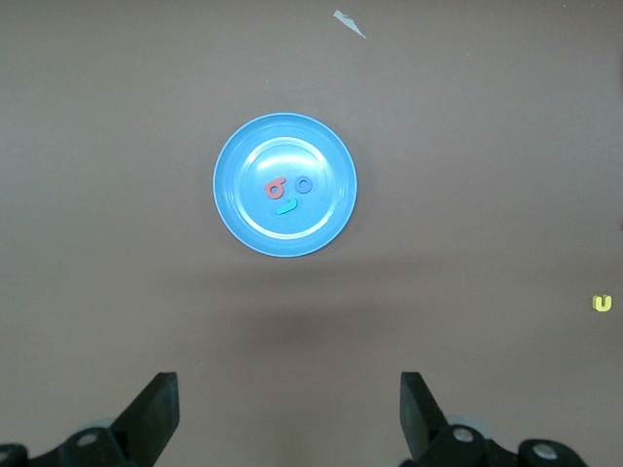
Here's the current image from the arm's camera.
**From this vantage point, how far off is the surface at (317,449)?**
about 596 mm

**What's the distance from my viewpoint to the surface at (436,76)?**
about 523 mm

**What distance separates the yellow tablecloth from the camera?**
yellow tablecloth not found

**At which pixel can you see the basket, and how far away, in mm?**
not in the image

